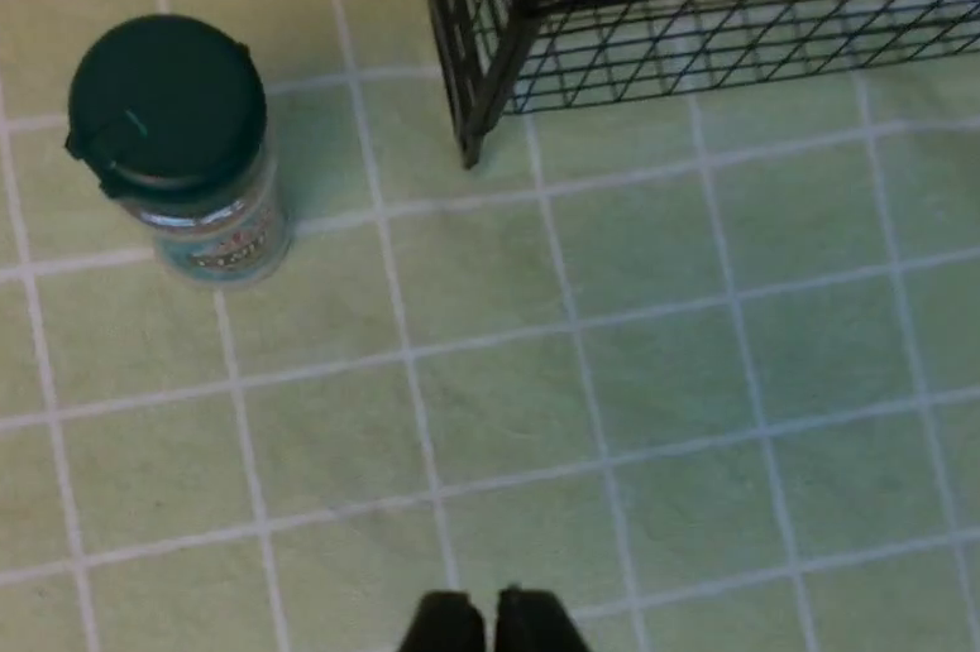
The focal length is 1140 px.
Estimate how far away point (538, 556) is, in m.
0.311
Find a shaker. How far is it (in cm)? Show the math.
Location: (191, 156)
Opposite edges: (87, 166), (270, 135)
Apparent span = sqrt((270 - 87)**2 + (166 - 135)**2) = 186 px
Physical span ~ 3.4 cm
Distance from the camera = focal length * physical span / apparent span = 1140 * 3.4 / 186 = 20.8 cm
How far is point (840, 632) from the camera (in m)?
0.318
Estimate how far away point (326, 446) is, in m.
0.309
